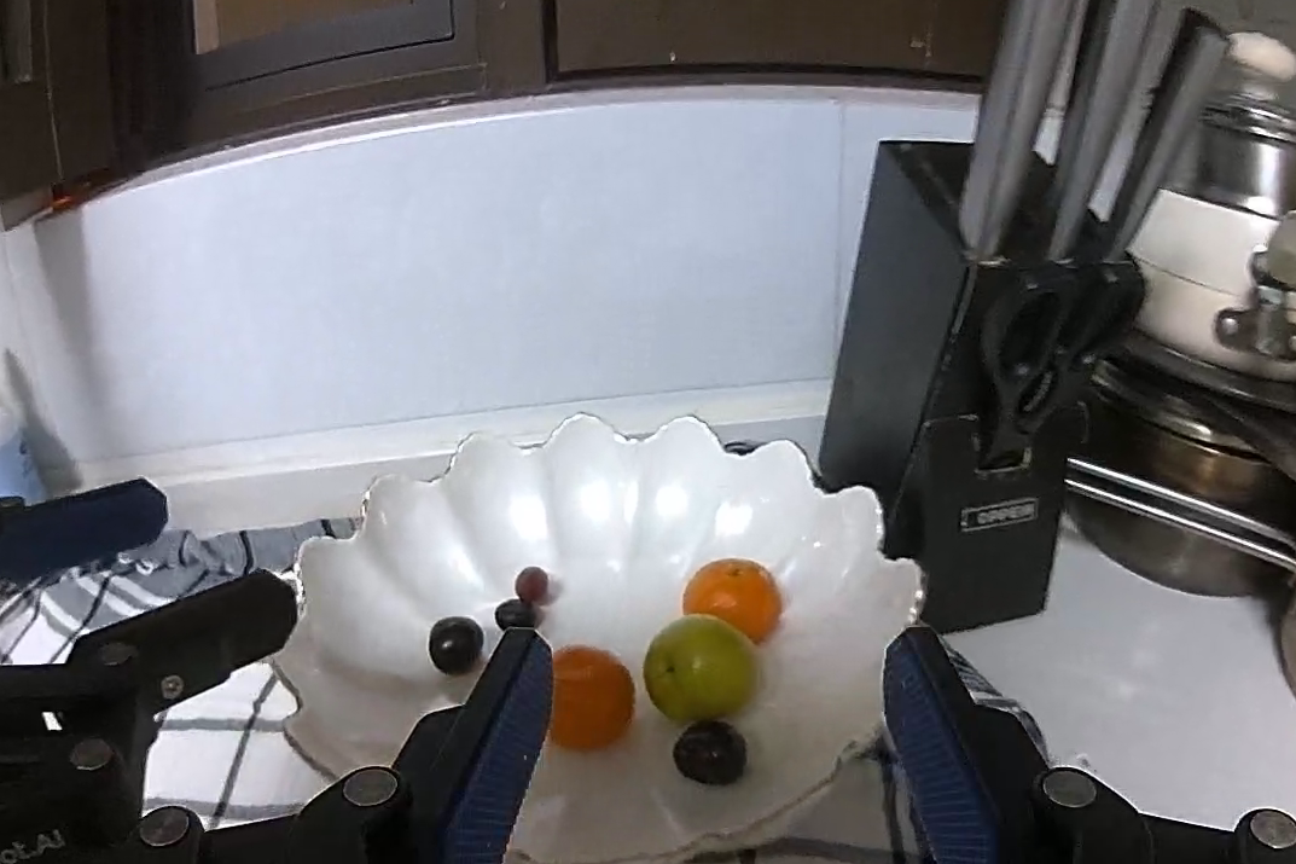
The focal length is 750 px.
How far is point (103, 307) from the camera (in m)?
0.374
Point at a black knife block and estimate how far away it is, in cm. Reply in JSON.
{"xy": [912, 402], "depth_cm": 32.5}
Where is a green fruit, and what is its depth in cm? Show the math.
Pixel: (697, 670)
Edge pixels: (642, 677), (756, 656)
Span in the image = √((756 - 642)² + (677 - 656)²) = 116 px
True span ≈ 4.9 cm
Depth = focal length · true span / span in the image = 750 · 4.9 / 116 = 31.7 cm
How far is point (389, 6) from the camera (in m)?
0.459
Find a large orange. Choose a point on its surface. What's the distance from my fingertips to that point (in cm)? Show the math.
Where the fingertips would meet: pixel (725, 647), depth ≈ 12.9 cm
Large orange: pixel (738, 593), depth ≈ 34.3 cm
Ahead = object depth - fingertip depth = 34.3 - 12.9 = 21.4 cm
Right of the fingertips ≈ 0.8 cm
Down from the fingertips ≈ 3.4 cm
Total distance = √(ahead² + right² + down²) = √(21.4² + 0.8² + 3.4²) = 21.7 cm
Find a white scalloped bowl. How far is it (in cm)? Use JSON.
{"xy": [617, 517], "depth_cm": 42.1}
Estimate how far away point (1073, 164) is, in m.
0.240
